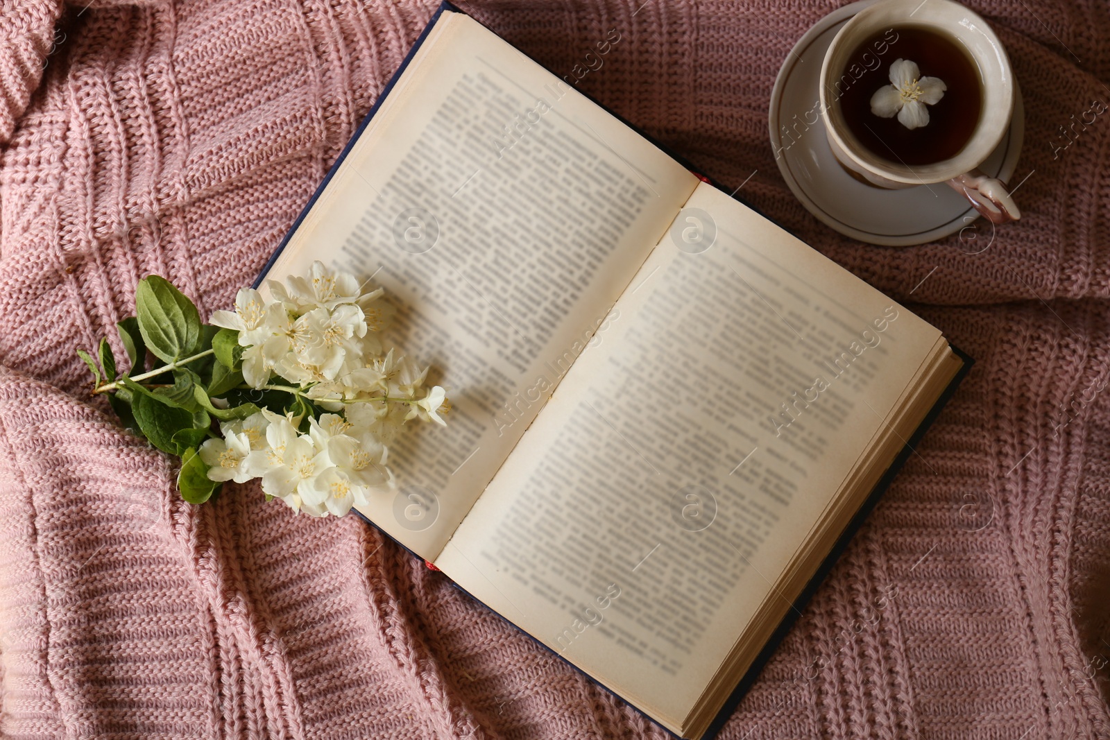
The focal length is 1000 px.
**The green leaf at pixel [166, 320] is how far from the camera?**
About 42.9 cm.

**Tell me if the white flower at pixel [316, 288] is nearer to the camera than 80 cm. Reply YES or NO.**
YES.

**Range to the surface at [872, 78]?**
About 45.8 cm.

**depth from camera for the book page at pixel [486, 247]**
About 44.6 cm.

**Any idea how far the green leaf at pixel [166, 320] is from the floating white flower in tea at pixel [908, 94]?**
About 34.0 cm.

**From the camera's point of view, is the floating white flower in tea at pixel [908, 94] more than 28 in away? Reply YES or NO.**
NO.

